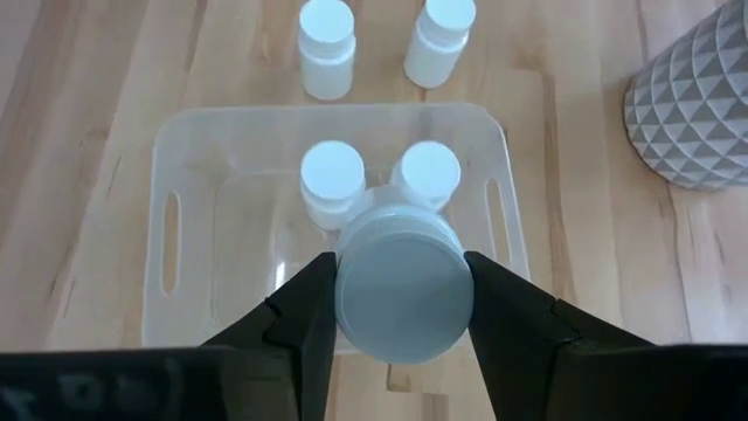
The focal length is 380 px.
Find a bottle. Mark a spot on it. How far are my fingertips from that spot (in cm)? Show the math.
Where the fingertips would meet: at (408, 273), depth ≈ 10.9 cm
Bottle: at (445, 19), depth ≈ 25.6 cm
Ahead = object depth - fingertip depth = 25.6 - 10.9 = 14.7 cm
Right of the fingertips ≈ 3.9 cm
Down from the fingertips ≈ -14.6 cm
Straight-line distance = √(ahead² + right² + down²) = √(14.7² + 3.9² + (-14.6)²) = 21.1 cm
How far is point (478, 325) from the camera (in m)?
0.10
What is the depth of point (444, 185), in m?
0.22
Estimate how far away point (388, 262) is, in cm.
9.4
